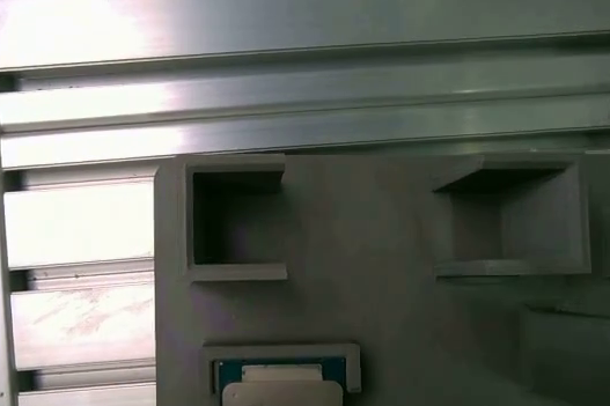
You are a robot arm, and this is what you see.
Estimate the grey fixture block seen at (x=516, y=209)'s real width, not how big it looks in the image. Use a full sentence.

A gripper closing on the grey fixture block seen at (x=516, y=209) needs an opening of about 4.7cm.

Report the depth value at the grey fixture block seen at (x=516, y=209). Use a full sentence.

The camera is separated from the grey fixture block seen at (x=516, y=209) by 16.7cm.

